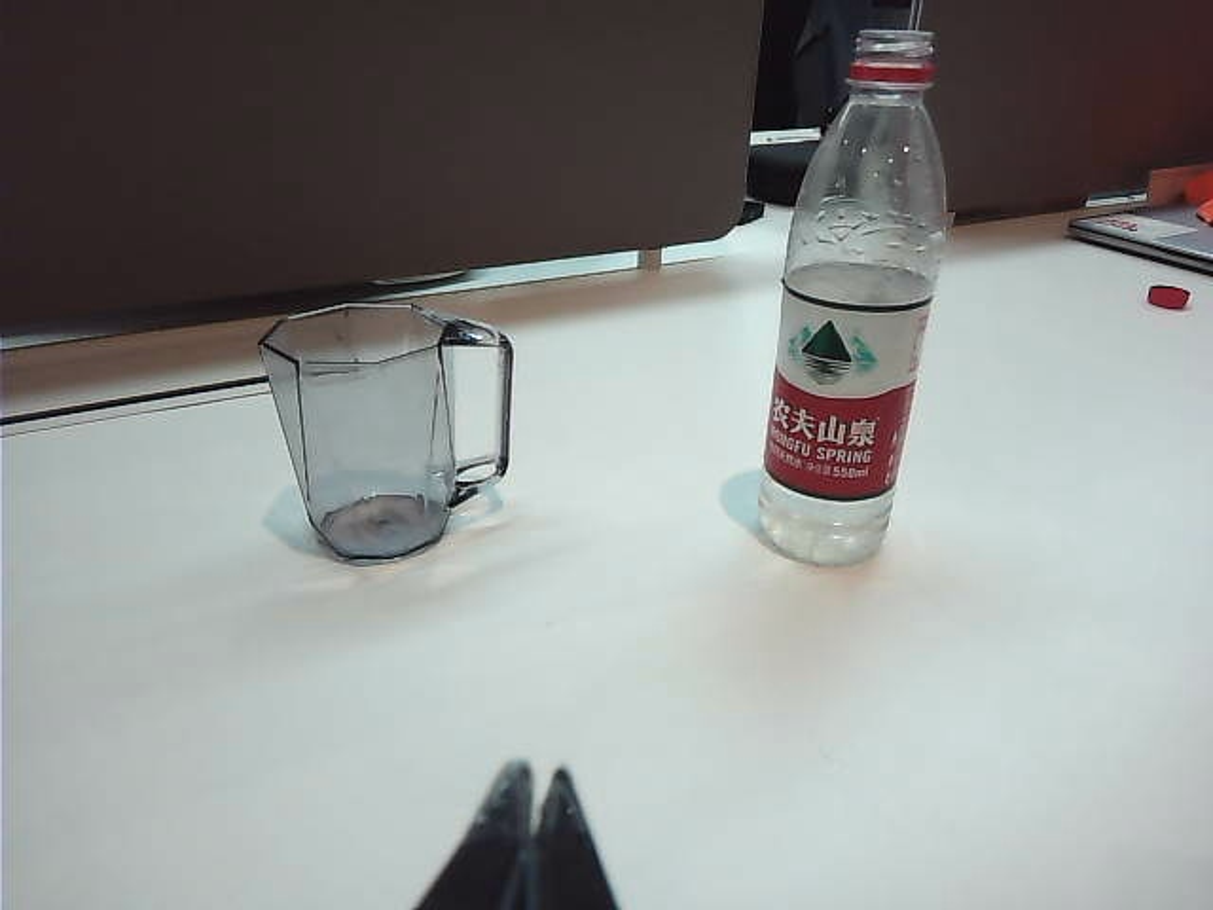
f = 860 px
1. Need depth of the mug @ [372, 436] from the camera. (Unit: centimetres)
around 37.5 cm
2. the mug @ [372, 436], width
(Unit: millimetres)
around 106 mm
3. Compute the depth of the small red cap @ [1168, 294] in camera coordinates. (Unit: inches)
around 30.7 in
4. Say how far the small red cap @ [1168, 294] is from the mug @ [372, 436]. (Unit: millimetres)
around 739 mm
